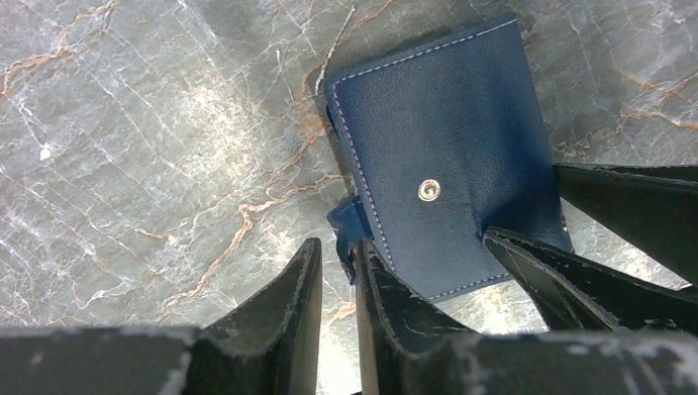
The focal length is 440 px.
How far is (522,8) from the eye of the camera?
164 mm

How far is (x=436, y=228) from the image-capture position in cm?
17.3

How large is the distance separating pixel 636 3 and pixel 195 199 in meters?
0.190

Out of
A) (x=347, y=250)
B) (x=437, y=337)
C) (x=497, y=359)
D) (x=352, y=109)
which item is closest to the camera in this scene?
(x=497, y=359)

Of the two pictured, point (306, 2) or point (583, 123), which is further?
point (583, 123)

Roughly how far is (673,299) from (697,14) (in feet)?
0.417

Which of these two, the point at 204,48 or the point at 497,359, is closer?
the point at 497,359

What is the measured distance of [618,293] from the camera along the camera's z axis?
0.119 metres

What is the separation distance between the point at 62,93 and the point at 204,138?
54 mm

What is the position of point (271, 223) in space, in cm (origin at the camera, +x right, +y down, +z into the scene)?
(-3.3, 1.1, 18.6)

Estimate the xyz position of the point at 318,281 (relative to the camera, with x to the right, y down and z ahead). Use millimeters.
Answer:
(-8, 23, 118)

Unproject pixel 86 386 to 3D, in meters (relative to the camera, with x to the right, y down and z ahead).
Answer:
(-0.019, 0.014, 0.031)

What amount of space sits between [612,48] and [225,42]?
15.0cm

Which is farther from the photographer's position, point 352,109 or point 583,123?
point 583,123

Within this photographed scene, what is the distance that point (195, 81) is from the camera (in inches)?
6.43

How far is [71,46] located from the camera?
6.13 inches

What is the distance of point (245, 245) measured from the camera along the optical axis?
0.618ft

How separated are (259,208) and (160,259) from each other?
1.94 inches

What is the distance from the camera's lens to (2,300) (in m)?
0.188

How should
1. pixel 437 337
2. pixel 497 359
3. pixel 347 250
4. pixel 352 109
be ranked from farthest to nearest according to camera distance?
pixel 347 250, pixel 352 109, pixel 437 337, pixel 497 359

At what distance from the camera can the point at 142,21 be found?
0.155 m

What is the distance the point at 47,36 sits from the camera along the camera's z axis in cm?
15.4
